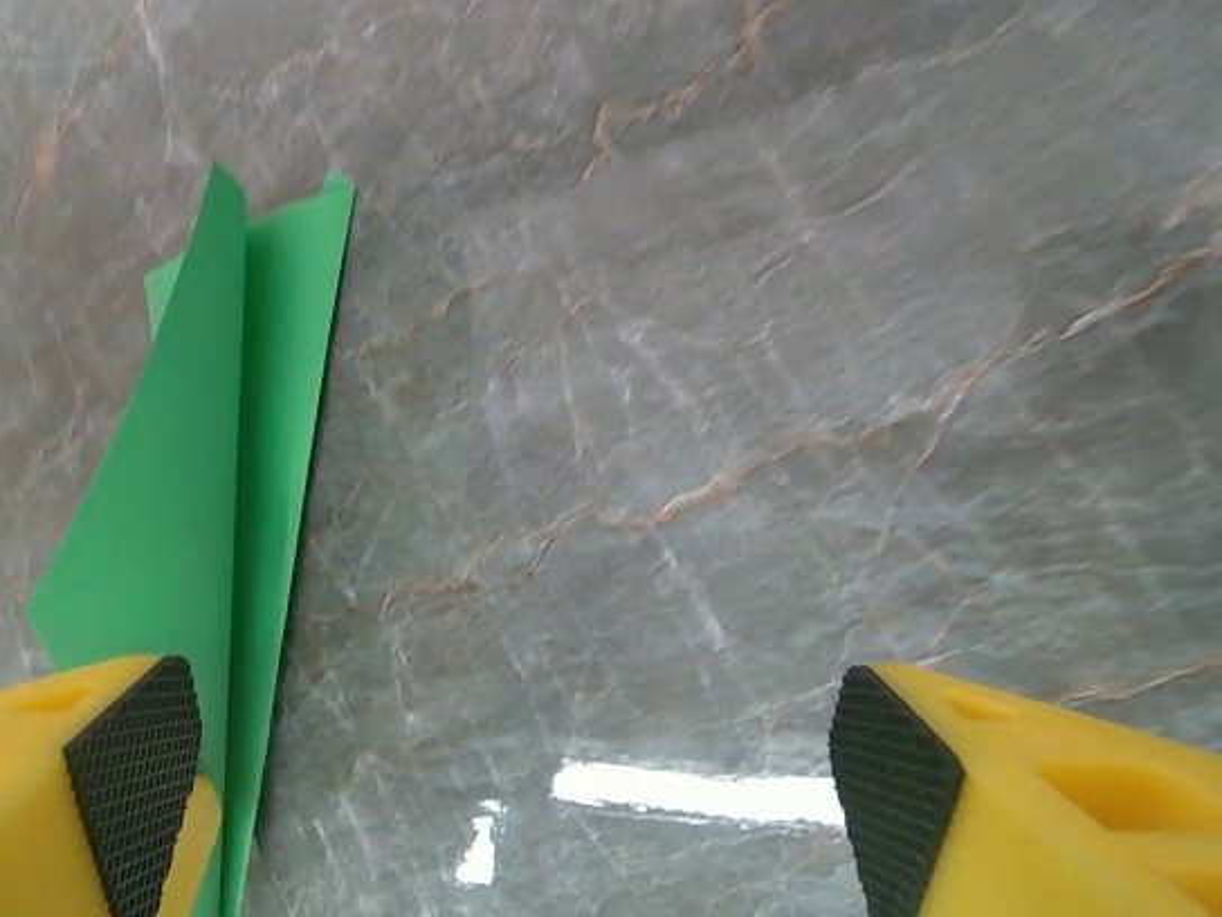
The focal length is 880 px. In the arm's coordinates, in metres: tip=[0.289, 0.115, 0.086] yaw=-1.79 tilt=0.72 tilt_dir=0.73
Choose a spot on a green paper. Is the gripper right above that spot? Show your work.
Green paper: pixel (180, 545)
Spot straight below the gripper: (755, 552)
Error right in the picture ≈ -0.118 m
Error up in the picture ≈ -0.009 m
Picture right, in the arm's axes = (cos(yaw), sin(yaw)) = (cos(-1.79), sin(-1.79)) = (-0.217, -0.976)
Picture up, in the arm's axes = (-sin(yaw), cos(yaw)) = (0.976, -0.217)
Move = error right × picture right + error up × picture up = -0.118 × (-0.217, -0.976) + (-0.009) × (0.976, -0.217) = (0.017, 0.117) m
Target = tip + move = (0.289, 0.115) + (0.017, 0.117) = (0.306, 0.232) m
Length of the move = √(0.017² + 0.117²) = 0.118 m
Lined up (within 0.02 m)? 0.118 ≥ 0.02, so no
